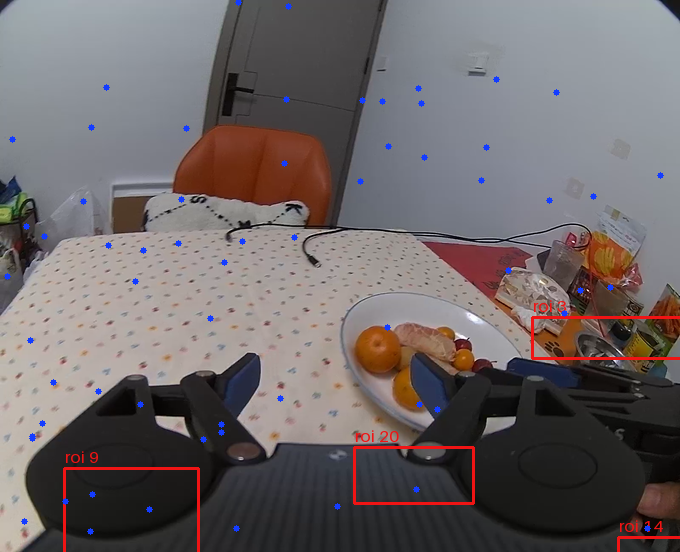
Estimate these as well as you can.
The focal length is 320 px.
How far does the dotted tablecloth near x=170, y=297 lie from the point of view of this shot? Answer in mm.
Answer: Roughly 336 mm
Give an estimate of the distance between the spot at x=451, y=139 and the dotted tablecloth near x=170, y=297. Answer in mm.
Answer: Roughly 1197 mm
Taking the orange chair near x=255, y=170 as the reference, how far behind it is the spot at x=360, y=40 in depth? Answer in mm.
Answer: Roughly 525 mm
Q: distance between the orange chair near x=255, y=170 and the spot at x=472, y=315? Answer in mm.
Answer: Roughly 792 mm
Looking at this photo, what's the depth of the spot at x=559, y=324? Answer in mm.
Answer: Roughly 431 mm
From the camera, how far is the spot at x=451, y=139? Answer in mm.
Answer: Roughly 1132 mm
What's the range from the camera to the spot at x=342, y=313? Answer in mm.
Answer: Roughly 382 mm
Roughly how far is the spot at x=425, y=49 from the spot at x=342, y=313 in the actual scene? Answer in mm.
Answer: Roughly 1453 mm
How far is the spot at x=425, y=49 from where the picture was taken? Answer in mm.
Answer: Roughly 1160 mm
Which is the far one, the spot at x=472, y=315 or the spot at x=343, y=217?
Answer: The spot at x=343, y=217
